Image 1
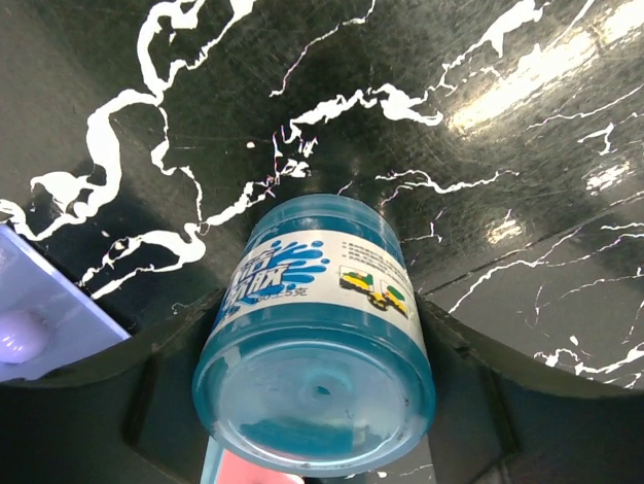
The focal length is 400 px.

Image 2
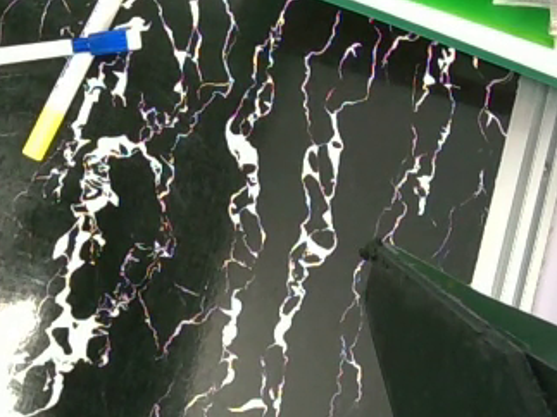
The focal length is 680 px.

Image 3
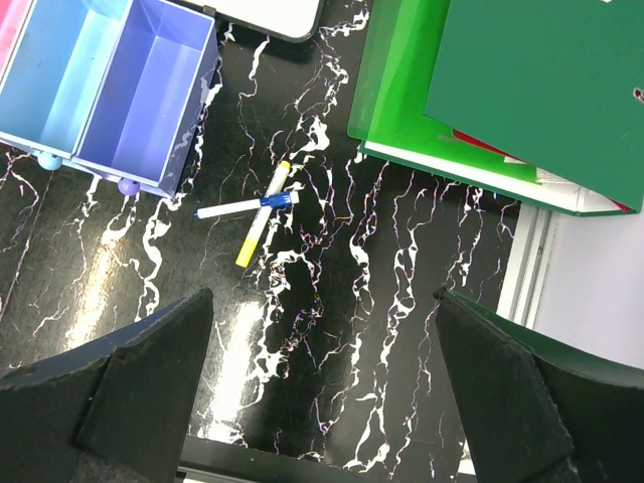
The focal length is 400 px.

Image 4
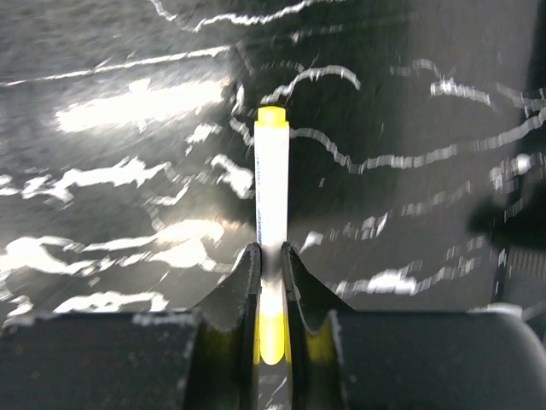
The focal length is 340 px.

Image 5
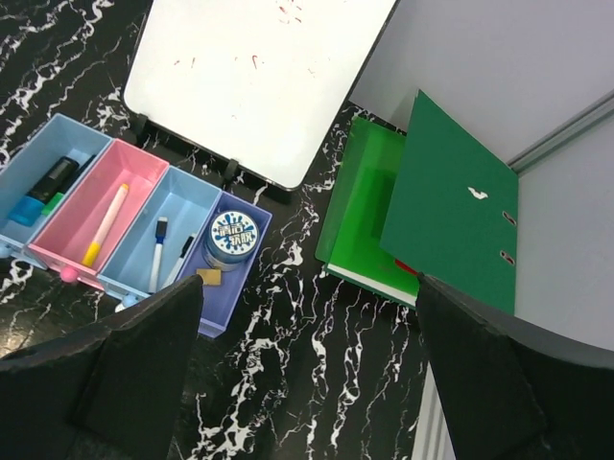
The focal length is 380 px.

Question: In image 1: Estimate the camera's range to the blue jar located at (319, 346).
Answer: Seen from the camera, the blue jar located at (319, 346) lies at a depth of 87 mm.

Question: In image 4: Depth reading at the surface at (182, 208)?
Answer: The surface at (182, 208) is at a depth of 156 mm.

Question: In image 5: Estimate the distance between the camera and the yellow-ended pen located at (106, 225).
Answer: The yellow-ended pen located at (106, 225) appears at a camera distance of 487 mm.

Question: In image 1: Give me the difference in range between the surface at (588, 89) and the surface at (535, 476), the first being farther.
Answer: Seen from the camera, the surface at (588, 89) lies further off than the surface at (535, 476) by about 63 mm.

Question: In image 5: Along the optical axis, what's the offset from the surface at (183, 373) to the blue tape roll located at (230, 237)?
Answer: Taking the surface at (183, 373) as the reference, the blue tape roll located at (230, 237) is farther away by 344 mm.

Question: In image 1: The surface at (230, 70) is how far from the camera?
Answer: As far as I can tell, the surface at (230, 70) is 129 mm from the camera.

